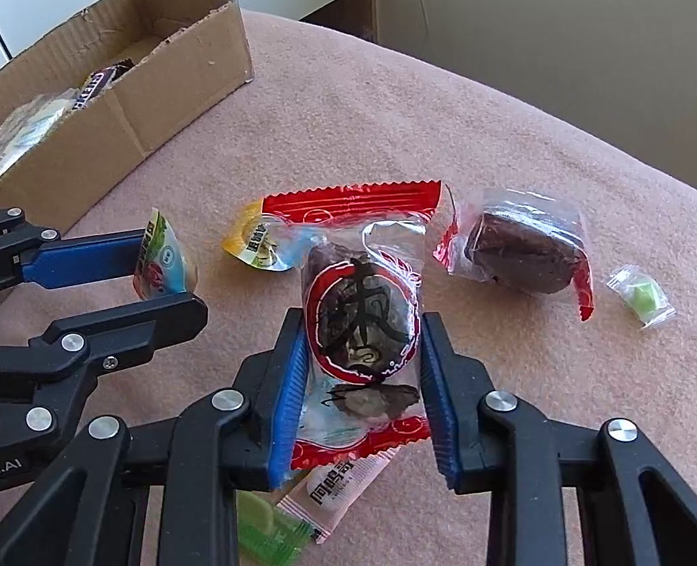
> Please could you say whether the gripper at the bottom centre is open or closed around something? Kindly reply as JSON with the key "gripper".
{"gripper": "closed"}
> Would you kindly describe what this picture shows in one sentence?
Two black grippers with blue pads each hold a wrapped snack over a pinkish surface, with other wrapped snacks and a cardboard box nearby.
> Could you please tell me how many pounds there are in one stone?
14 pounds
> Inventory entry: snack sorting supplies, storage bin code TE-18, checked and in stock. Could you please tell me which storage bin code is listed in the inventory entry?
The storage bin code is TE-18.
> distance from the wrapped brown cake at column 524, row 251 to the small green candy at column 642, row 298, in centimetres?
7 centimetres.
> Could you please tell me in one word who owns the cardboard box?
Unknown
